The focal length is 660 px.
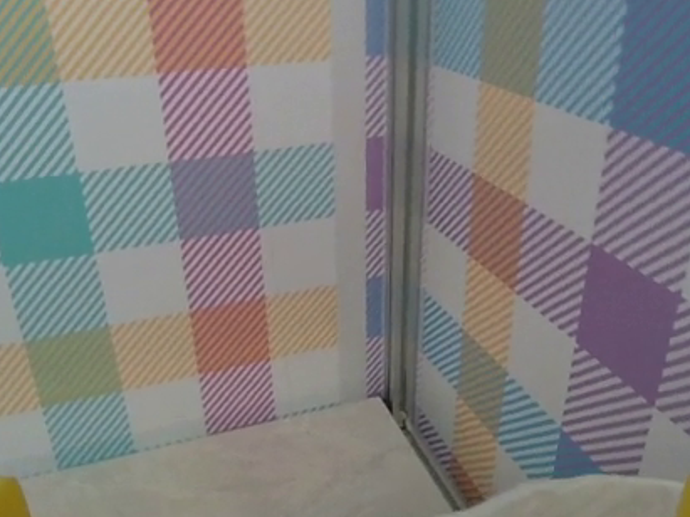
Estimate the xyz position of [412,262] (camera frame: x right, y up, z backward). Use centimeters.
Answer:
(7.9, -0.5, -78.2)

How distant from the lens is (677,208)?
0.408 meters

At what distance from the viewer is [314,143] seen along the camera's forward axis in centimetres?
71.2

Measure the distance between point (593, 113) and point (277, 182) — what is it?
0.353m

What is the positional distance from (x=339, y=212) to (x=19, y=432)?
43.5cm

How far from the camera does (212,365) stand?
780 mm

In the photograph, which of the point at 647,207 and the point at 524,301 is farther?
the point at 524,301

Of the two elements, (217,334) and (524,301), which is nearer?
(524,301)

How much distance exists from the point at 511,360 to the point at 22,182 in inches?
19.50

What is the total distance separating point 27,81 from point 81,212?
0.133m

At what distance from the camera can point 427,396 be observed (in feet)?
2.745

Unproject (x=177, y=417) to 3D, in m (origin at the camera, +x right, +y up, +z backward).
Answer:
(-0.202, -0.191, -0.792)

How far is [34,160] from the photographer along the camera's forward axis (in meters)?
0.620

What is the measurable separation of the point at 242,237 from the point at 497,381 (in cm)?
31.0

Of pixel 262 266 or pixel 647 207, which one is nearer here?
pixel 647 207

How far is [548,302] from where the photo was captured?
555 mm

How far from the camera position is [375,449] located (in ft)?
2.550

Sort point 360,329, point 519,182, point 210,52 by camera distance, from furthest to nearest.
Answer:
1. point 360,329
2. point 210,52
3. point 519,182

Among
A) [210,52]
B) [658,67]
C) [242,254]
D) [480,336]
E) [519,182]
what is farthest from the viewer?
[242,254]

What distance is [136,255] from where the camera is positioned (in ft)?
2.278

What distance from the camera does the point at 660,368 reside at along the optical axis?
1.453 feet

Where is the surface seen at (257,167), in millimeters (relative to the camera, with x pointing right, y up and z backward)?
(-93, 97, -701)

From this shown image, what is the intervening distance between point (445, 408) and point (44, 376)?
45.6 centimetres
